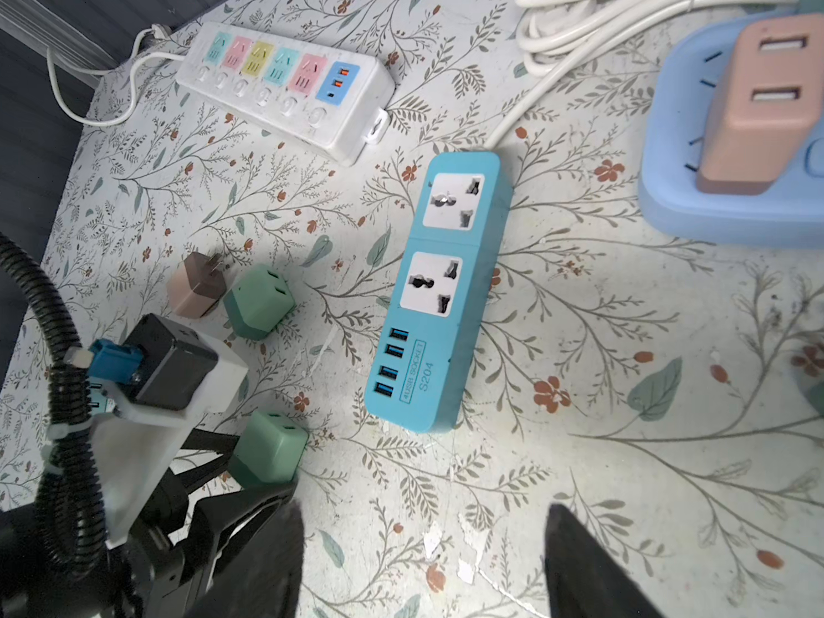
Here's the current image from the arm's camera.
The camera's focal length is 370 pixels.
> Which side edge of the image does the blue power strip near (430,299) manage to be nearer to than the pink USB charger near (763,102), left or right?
left
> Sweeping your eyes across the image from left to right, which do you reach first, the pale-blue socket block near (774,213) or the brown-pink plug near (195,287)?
the brown-pink plug
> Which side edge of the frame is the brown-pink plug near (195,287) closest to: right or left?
left
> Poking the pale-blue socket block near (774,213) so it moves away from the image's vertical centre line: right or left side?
left
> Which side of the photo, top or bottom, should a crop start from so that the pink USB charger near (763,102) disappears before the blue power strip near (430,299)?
top
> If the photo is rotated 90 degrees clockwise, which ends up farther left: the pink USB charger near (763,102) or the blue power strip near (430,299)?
the blue power strip
